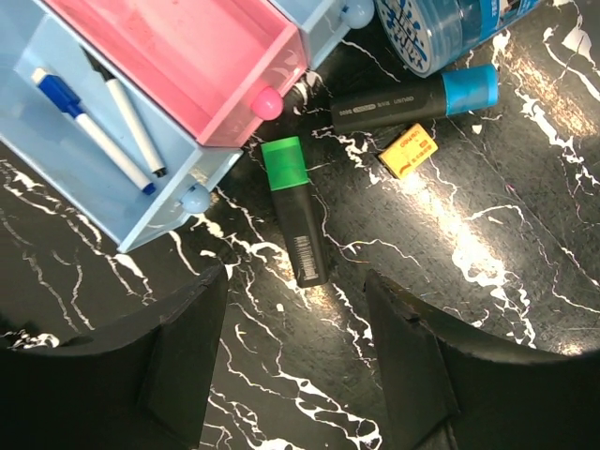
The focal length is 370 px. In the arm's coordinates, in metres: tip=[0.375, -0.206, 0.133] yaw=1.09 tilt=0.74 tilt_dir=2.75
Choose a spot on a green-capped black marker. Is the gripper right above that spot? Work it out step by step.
Green-capped black marker: pixel (292, 211)
Where the gripper would land: (309, 236)
Offset right in the image: about -0.012 m
Offset up in the image: about 0.016 m
Image right, in the arm's axes = (cos(yaw), sin(yaw)) = (cos(1.09), sin(1.09)) = (0.462, 0.887)
Image up, in the arm's axes = (-sin(yaw), cos(yaw)) = (-0.887, 0.462)
Move = offset right * image right + offset up * image up = -0.012 * (0.462, 0.887) + 0.016 * (-0.887, 0.462) = (-0.020, -0.003) m
Goal = tip + move = (0.375, -0.206) + (-0.020, -0.003) = (0.355, -0.209) m
Distance to move = sqrt((-0.020)^2 + (-0.003)^2) = 0.02022 m
Lined up (within 0.02 m)? 0.02022 >= 0.02, so no
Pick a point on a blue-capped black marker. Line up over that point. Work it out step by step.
Blue-capped black marker: pixel (412, 101)
Where the gripper would land: (309, 236)
Offset right in the image: about 0.065 m
Offset up in the image: about 0.089 m
Image right, in the arm's axes = (cos(yaw), sin(yaw)) = (cos(1.09), sin(1.09)) = (0.462, 0.887)
Image up, in the arm's axes = (-sin(yaw), cos(yaw)) = (-0.887, 0.462)
Move = offset right * image right + offset up * image up = 0.065 * (0.462, 0.887) + 0.089 * (-0.887, 0.462) = (-0.049, 0.099) m
Goal = tip + move = (0.375, -0.206) + (-0.049, 0.099) = (0.326, -0.107) m
Distance to move = sqrt((-0.049)^2 + 0.099^2) = 0.110 m
Lined up to begin with (within 0.02 m)? 0.110 >= 0.02, so no
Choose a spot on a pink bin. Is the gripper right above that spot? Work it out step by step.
Pink bin: pixel (187, 56)
Where the gripper would land: (309, 236)
Offset right in the image: about -0.086 m
Offset up in the image: about 0.121 m
Image right, in the arm's axes = (cos(yaw), sin(yaw)) = (cos(1.09), sin(1.09)) = (0.462, 0.887)
Image up, in the arm's axes = (-sin(yaw), cos(yaw)) = (-0.887, 0.462)
Move = offset right * image right + offset up * image up = -0.086 * (0.462, 0.887) + 0.121 * (-0.887, 0.462) = (-0.147, -0.020) m
Goal = tip + move = (0.375, -0.206) + (-0.147, -0.020) = (0.228, -0.226) m
Distance to move = sqrt((-0.147)^2 + (-0.020)^2) = 0.148 m
Lined up (within 0.02 m)? 0.148 >= 0.02, so no
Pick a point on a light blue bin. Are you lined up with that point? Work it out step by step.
Light blue bin: pixel (56, 178)
Where the gripper would land: (309, 236)
Offset right in the image: about -0.140 m
Offset up in the image: about 0.037 m
Image right, in the arm's axes = (cos(yaw), sin(yaw)) = (cos(1.09), sin(1.09)) = (0.462, 0.887)
Image up, in the arm's axes = (-sin(yaw), cos(yaw)) = (-0.887, 0.462)
Move = offset right * image right + offset up * image up = -0.140 * (0.462, 0.887) + 0.037 * (-0.887, 0.462) = (-0.097, -0.107) m
Goal = tip + move = (0.375, -0.206) + (-0.097, -0.107) = (0.278, -0.313) m
Distance to move = sqrt((-0.097)^2 + (-0.107)^2) = 0.144 m
Lined up (within 0.02 m)? 0.144 >= 0.02, so no
